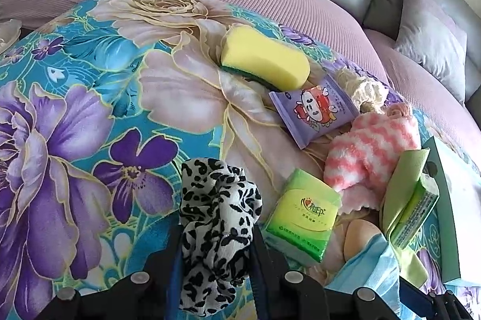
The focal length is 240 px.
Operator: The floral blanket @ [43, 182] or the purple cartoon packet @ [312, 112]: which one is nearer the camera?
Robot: The floral blanket.
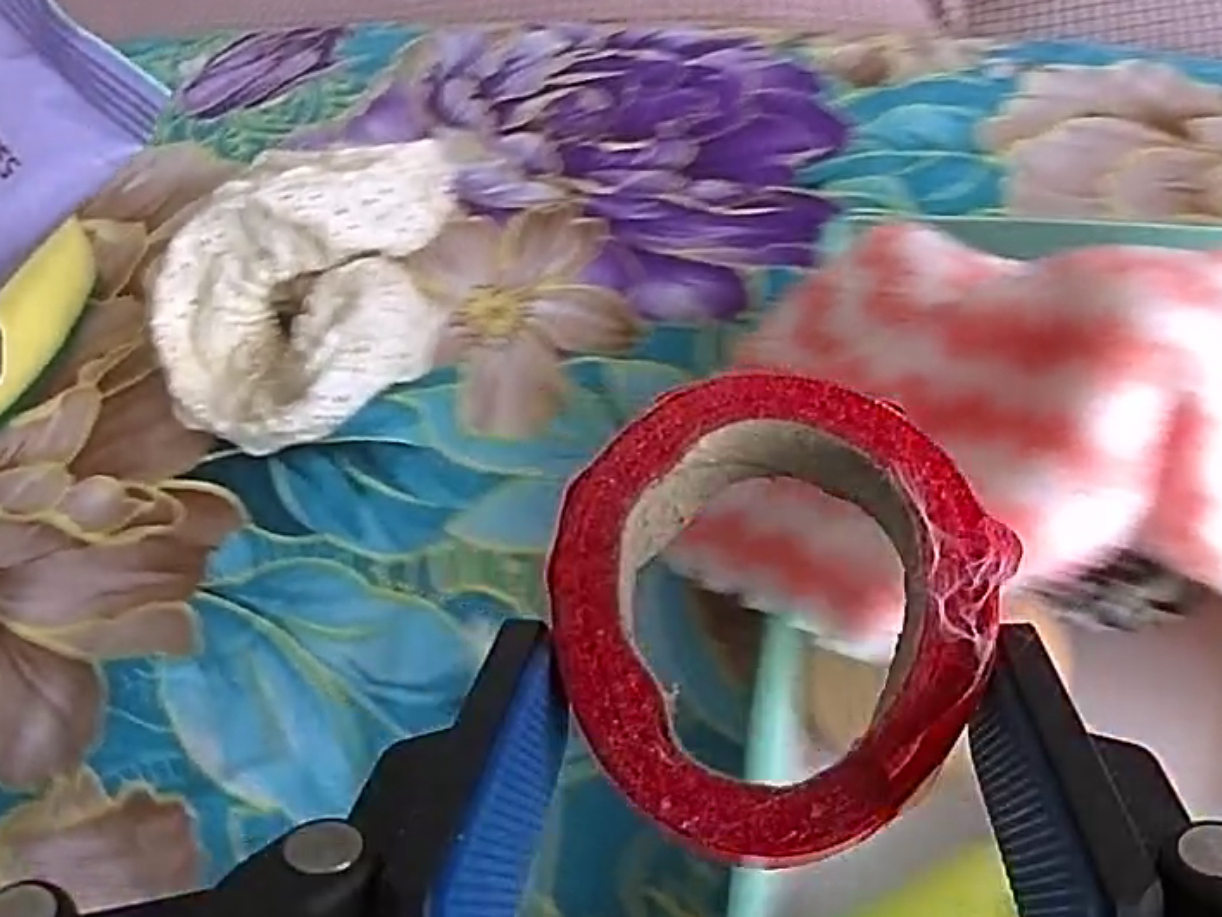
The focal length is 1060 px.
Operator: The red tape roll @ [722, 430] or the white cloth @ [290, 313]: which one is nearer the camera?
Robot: The red tape roll.
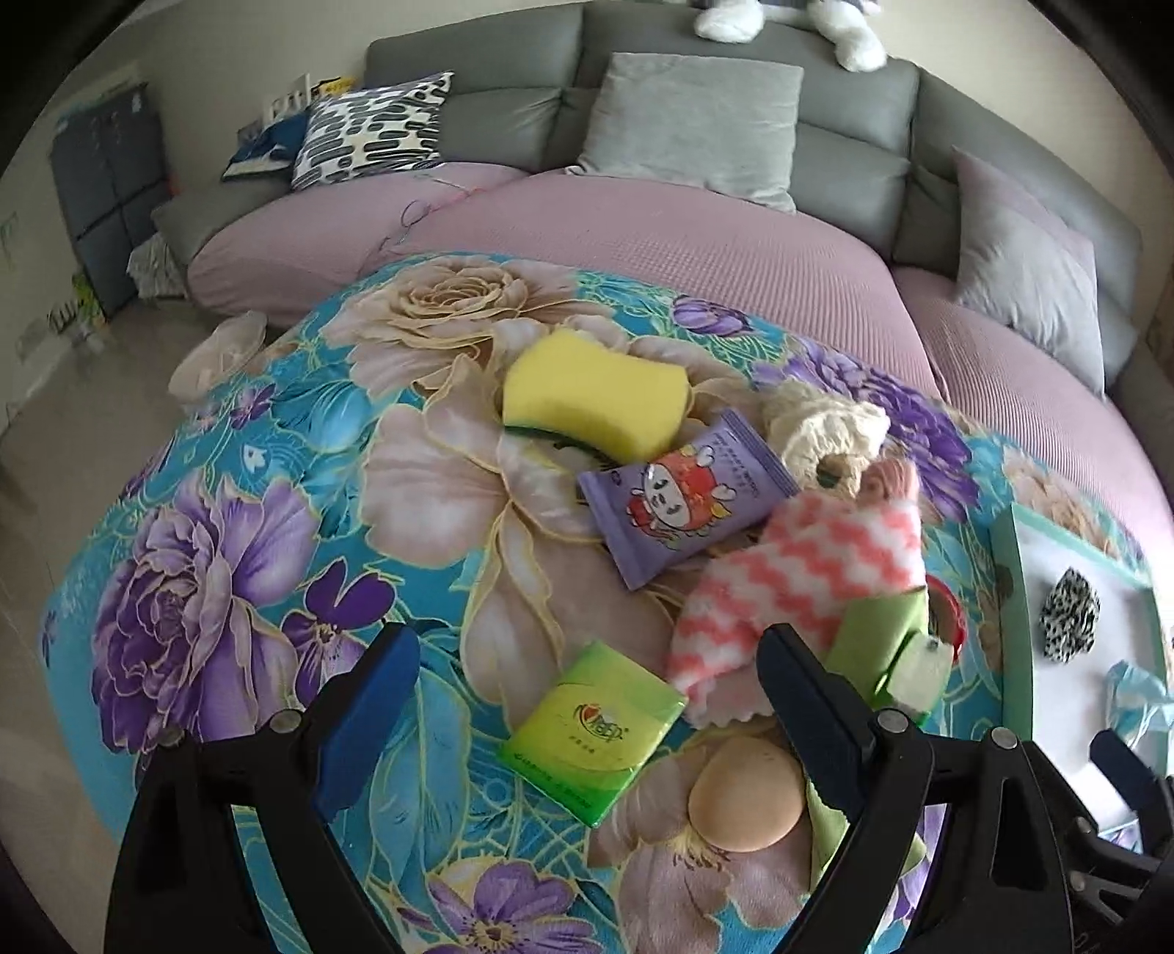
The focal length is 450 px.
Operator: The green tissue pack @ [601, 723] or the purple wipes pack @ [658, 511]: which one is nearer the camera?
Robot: The green tissue pack.
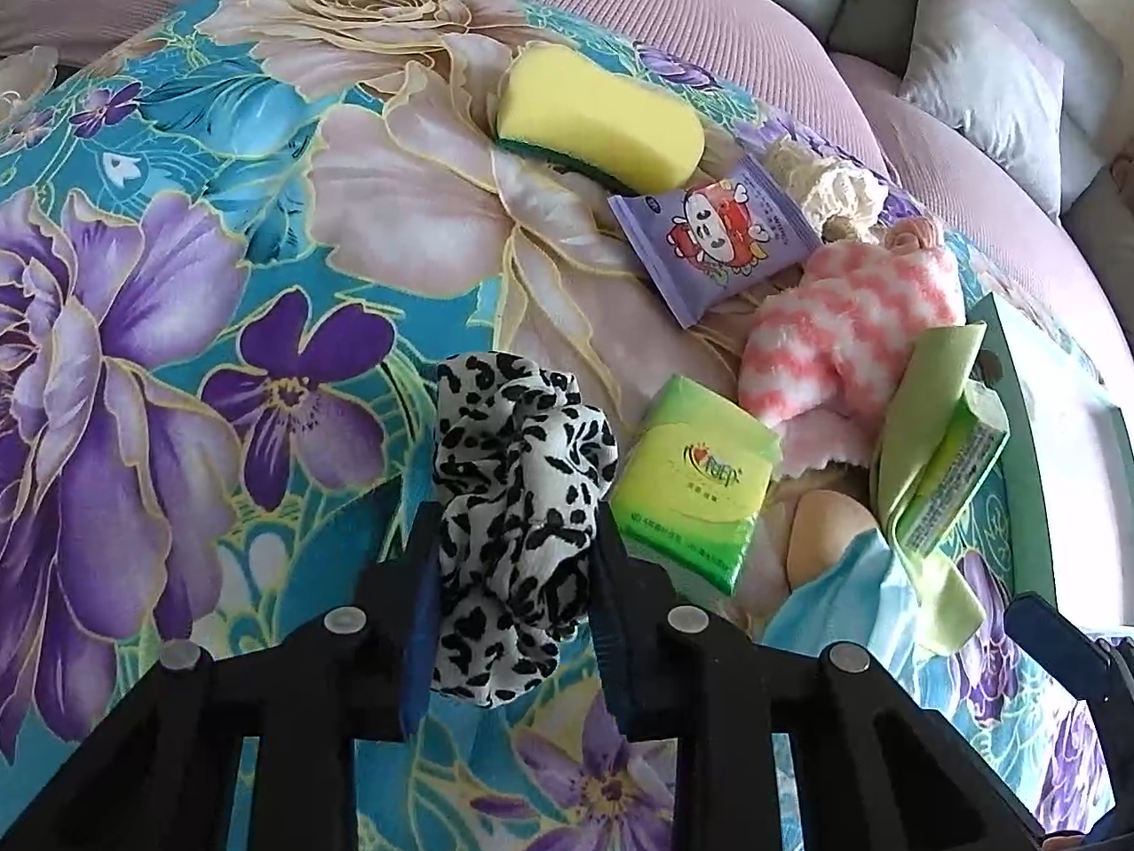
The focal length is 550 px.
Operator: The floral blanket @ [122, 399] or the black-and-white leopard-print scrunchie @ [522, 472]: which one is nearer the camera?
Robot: The black-and-white leopard-print scrunchie.
